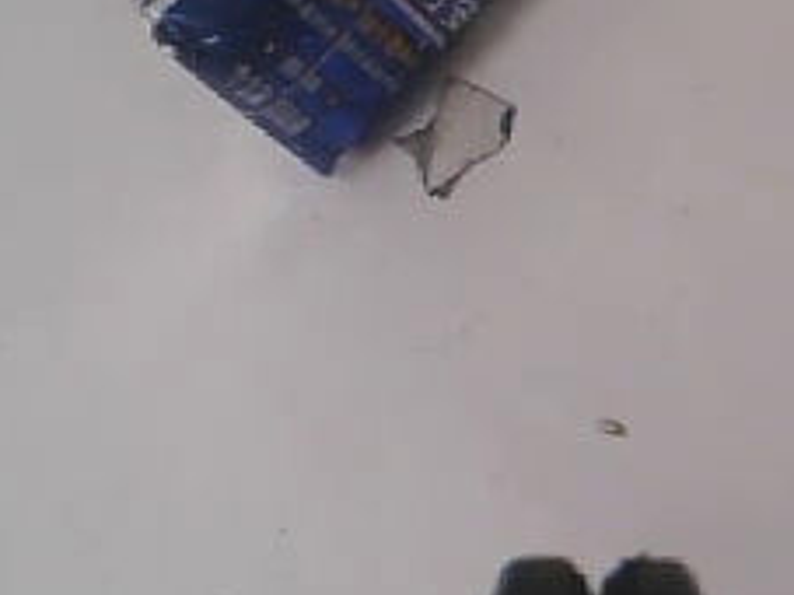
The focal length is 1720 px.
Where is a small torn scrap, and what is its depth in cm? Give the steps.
Position in the image: (473, 127)
Edge pixels: (420, 178), (492, 96)
Size in pixels = sqrt((492 - 420)^2 + (178 - 96)^2) = 109 px
True size: about 1.9 cm
Distance = focal length * true size / size in pixels = 1720 * 1.9 / 109 = 30.0 cm
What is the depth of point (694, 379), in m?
0.251
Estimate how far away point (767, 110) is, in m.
0.267
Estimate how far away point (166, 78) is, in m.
0.352
